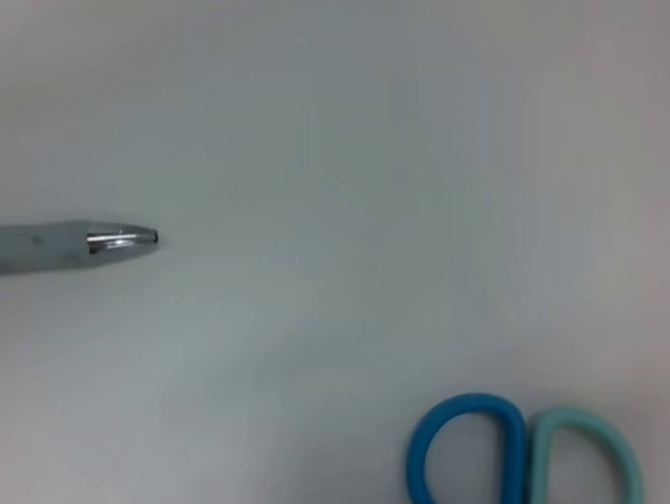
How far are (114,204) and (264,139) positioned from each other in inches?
1.68

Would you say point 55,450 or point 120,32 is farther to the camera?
point 120,32

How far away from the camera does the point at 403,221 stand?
0.706 ft

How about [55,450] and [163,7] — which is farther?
[163,7]

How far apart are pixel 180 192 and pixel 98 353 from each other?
46 mm

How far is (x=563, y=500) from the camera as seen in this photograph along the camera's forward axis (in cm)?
19.9

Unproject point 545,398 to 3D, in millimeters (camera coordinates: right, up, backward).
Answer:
(50, -35, -204)

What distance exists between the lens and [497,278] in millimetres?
211

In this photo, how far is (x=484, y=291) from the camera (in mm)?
210

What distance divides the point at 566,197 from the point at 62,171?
0.131 meters

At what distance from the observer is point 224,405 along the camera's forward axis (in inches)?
7.92

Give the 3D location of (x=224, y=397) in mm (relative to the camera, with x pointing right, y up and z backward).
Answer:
(-27, -35, -202)

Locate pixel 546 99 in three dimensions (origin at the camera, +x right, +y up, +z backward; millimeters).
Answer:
(56, 41, -225)

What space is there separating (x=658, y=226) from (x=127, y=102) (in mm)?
142

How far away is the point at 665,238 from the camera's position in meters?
0.215

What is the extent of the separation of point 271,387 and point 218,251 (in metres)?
0.037

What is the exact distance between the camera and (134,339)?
205mm

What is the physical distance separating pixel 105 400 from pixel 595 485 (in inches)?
4.63

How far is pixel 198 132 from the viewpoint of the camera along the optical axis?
0.220 meters

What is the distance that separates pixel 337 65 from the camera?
0.226 metres
